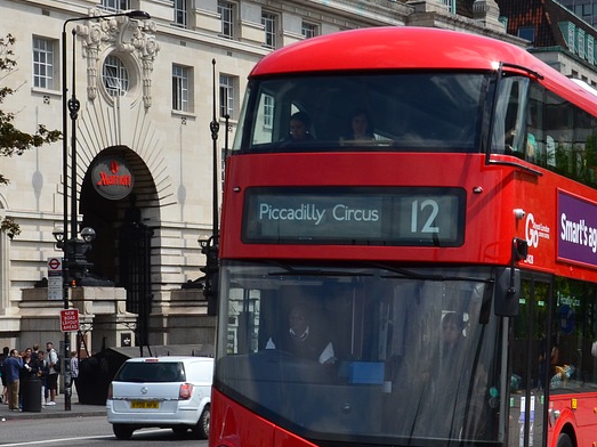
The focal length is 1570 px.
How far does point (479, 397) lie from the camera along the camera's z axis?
40.4 feet

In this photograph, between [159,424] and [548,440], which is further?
[159,424]

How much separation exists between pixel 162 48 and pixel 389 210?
150 feet

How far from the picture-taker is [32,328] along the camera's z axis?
166 feet

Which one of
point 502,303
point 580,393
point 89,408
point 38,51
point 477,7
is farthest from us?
point 477,7

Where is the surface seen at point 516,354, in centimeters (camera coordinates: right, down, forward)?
(175, 105, 1275)

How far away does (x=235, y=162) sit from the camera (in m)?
13.1

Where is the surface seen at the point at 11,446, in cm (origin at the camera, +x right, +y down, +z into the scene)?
(-470, 366, 2551)

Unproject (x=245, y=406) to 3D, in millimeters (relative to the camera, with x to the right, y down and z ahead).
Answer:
(-427, 1492, 12787)

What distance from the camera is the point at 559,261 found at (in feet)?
45.5

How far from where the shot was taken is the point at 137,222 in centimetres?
5787

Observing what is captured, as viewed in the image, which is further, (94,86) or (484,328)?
(94,86)

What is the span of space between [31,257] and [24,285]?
1019 millimetres

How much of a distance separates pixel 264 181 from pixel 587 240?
352 centimetres

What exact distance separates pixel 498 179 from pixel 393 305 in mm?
1284

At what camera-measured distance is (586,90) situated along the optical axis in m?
15.5

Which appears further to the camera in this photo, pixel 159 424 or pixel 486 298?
pixel 159 424

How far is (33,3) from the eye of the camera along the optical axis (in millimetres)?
51734

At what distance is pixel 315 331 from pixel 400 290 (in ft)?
2.46

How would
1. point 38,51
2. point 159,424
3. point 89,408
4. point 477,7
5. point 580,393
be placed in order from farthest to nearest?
1. point 477,7
2. point 38,51
3. point 89,408
4. point 159,424
5. point 580,393

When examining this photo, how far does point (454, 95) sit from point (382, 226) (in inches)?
47.6

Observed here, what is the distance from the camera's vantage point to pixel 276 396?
12667 millimetres

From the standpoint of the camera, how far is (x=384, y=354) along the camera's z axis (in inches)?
488
